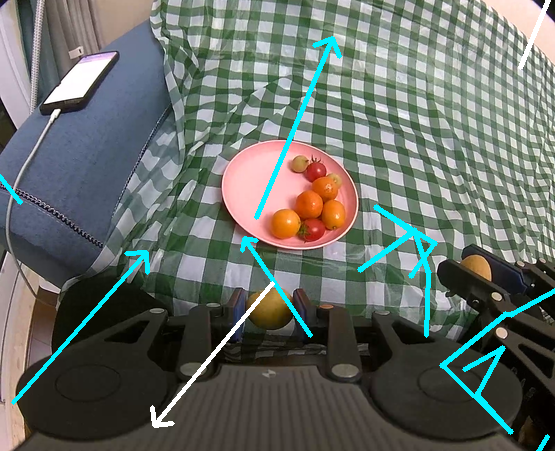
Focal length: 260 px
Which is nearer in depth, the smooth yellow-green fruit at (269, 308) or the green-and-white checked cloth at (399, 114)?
The smooth yellow-green fruit

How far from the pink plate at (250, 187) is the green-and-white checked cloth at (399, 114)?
About 17.4 inches

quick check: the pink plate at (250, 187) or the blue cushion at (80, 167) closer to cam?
The blue cushion

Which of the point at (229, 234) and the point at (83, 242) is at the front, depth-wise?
The point at (83, 242)

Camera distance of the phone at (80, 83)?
About 9.3 inches

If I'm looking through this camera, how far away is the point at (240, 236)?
About 13.4 inches

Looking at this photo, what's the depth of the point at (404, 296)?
About 12.3 inches

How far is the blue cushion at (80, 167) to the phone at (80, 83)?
About 5.6 inches

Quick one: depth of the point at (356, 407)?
About 1.8 inches

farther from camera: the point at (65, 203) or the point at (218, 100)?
The point at (218, 100)

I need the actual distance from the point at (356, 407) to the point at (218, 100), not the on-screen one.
About 21.5 inches

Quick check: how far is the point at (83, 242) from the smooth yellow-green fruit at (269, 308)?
About 8.8 inches

